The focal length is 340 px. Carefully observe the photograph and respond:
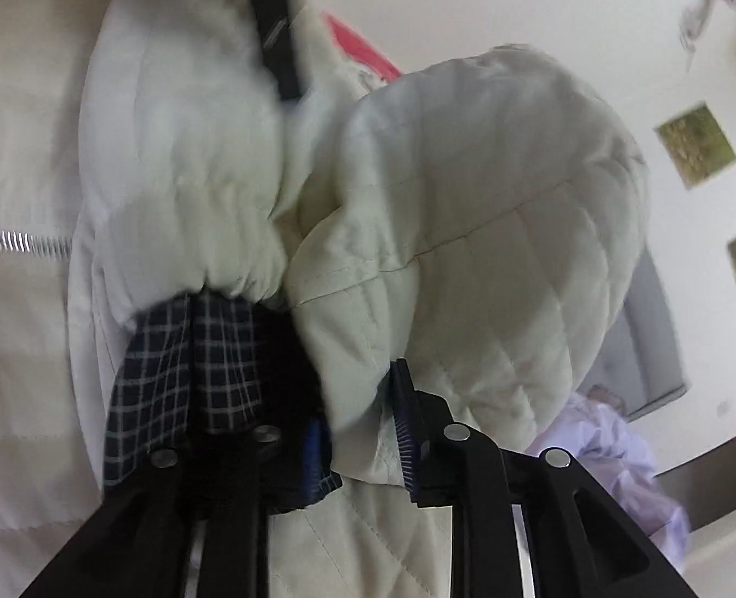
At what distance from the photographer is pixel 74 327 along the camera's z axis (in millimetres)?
70

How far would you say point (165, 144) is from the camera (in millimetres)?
79

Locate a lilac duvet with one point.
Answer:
[618,452]

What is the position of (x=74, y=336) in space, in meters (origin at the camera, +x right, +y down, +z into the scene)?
(-0.084, 0.012, 0.069)

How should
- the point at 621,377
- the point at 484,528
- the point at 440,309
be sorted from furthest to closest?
the point at 621,377 > the point at 440,309 > the point at 484,528

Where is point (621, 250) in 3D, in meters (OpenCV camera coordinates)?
(0.091, -0.017, 0.095)

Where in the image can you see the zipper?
(4, 241)

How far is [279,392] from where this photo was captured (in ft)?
0.313

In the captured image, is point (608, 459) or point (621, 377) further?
point (621, 377)

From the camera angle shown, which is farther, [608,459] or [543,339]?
[608,459]

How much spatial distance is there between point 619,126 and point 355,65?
0.493 meters

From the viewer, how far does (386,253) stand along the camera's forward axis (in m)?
0.112

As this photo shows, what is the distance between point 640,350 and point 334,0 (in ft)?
6.135

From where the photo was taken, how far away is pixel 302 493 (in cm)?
6.2

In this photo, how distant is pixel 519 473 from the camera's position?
0.215 ft

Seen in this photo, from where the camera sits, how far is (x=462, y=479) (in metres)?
0.063

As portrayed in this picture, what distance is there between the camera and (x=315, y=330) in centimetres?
9.6

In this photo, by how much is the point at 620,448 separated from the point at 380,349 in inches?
19.59

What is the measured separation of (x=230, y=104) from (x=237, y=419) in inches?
4.00
